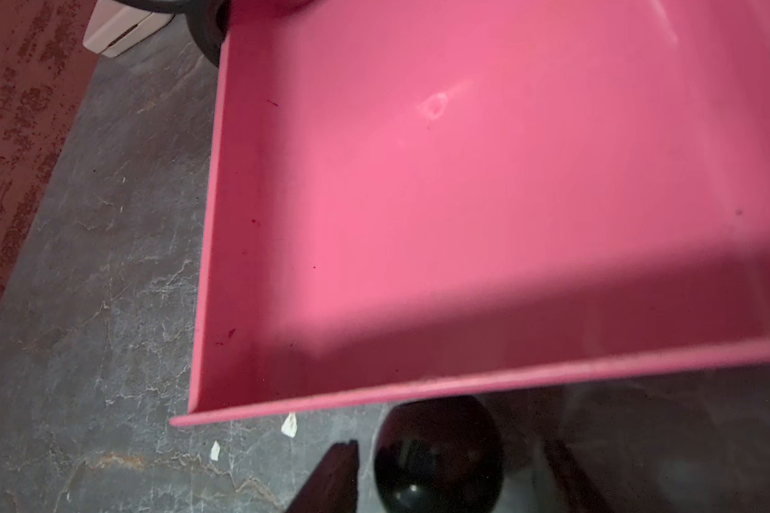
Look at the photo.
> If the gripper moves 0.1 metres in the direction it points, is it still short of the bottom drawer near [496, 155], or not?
No
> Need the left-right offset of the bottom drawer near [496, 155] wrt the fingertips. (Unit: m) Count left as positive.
-0.017
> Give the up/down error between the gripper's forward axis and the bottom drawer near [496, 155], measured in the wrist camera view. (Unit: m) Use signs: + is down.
-0.050
